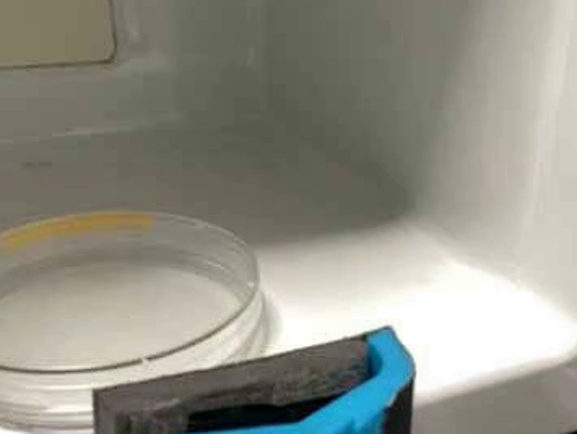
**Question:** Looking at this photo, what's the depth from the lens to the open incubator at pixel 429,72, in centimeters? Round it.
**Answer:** ~29cm.

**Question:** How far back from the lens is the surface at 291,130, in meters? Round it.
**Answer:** ~0.43m.

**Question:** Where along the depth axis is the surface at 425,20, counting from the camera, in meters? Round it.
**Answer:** ~0.29m.

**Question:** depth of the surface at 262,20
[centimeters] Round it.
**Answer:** ~44cm.

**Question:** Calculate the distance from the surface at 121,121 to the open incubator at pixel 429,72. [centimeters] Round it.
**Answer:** ~21cm.

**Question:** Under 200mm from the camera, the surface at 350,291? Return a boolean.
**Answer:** False

